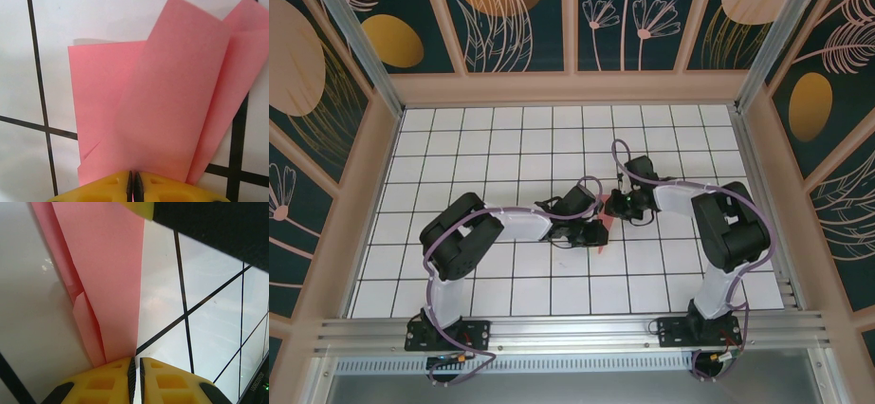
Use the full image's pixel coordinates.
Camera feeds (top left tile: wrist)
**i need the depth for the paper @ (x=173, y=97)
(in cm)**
7.3 centimetres

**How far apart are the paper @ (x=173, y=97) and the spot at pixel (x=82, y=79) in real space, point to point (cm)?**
4.4 centimetres

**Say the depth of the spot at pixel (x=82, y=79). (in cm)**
9.5 centimetres

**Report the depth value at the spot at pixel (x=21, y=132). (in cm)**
13.5 centimetres

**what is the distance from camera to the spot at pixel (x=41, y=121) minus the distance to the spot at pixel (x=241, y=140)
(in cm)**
5.4 centimetres

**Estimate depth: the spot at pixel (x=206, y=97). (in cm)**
6.8 centimetres

